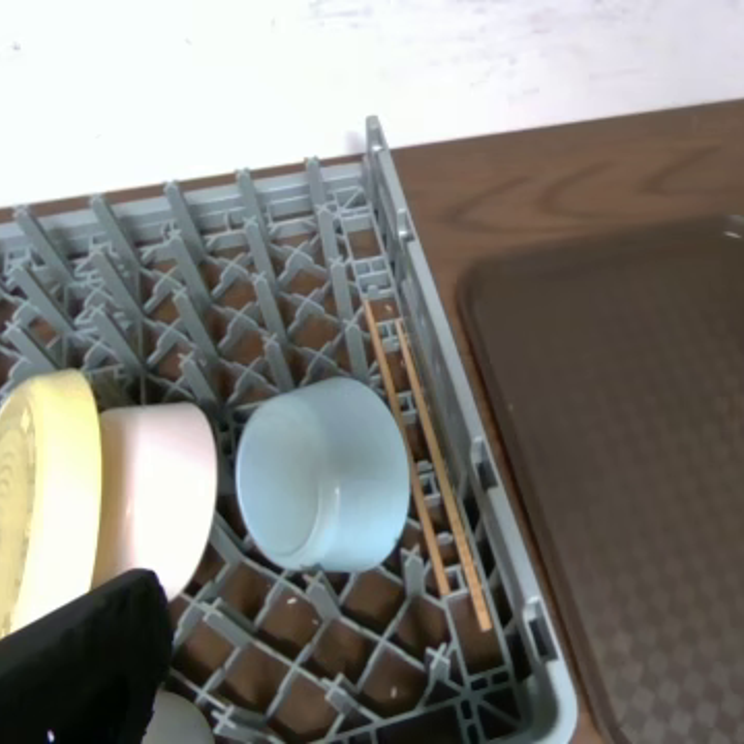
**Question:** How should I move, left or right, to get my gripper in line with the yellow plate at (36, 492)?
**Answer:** Left

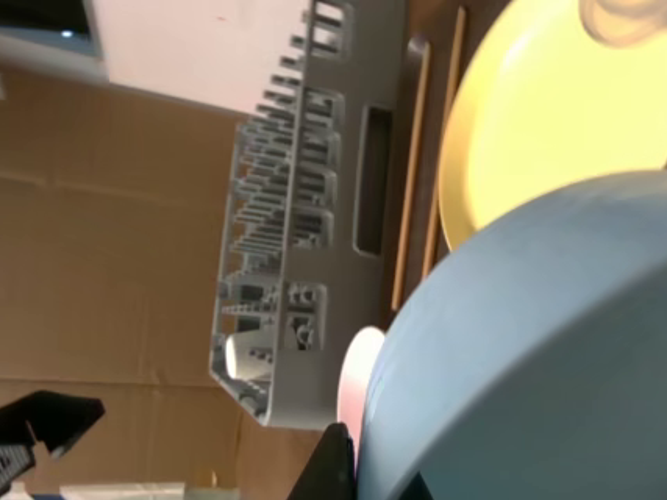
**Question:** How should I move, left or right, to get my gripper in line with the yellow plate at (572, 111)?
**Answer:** Right

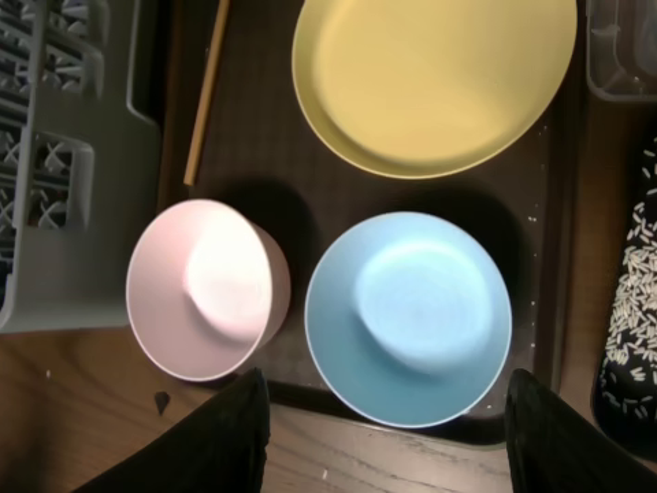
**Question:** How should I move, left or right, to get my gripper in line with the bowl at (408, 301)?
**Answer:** Right

